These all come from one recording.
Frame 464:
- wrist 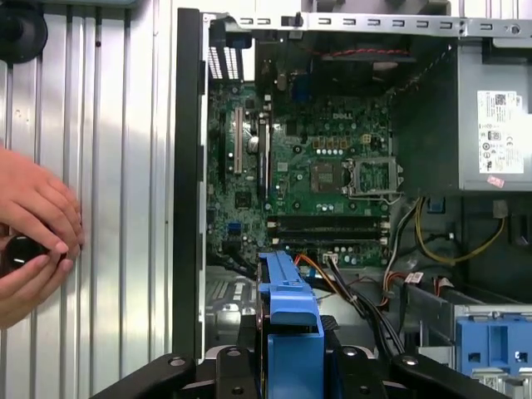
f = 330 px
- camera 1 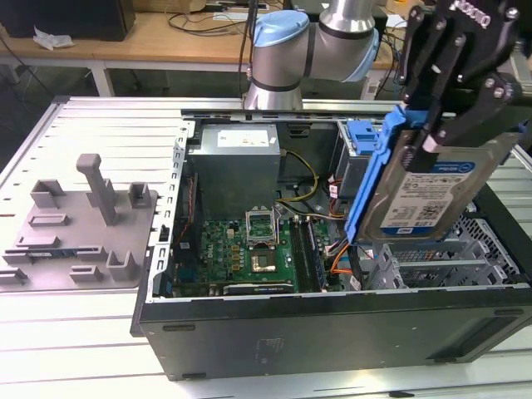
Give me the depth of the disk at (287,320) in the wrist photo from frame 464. 13 cm
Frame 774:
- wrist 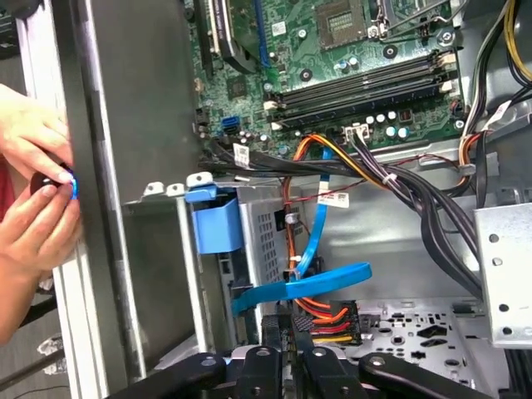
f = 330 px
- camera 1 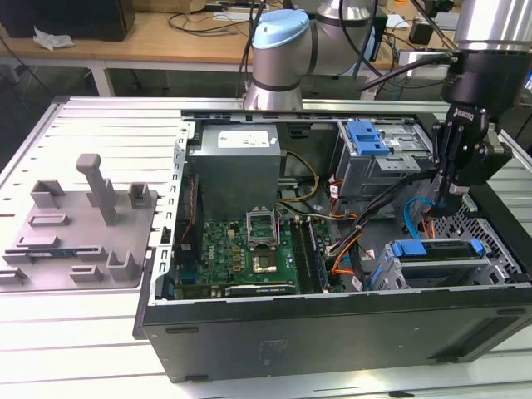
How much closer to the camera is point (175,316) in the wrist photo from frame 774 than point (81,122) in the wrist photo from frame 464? 19 cm
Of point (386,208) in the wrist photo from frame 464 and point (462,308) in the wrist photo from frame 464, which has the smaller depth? point (462,308) in the wrist photo from frame 464
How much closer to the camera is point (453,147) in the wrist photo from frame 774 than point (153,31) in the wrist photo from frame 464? 19 cm
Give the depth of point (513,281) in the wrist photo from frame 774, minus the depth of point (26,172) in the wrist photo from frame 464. -28 cm
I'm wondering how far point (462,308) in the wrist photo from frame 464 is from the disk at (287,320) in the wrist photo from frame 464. 25 cm
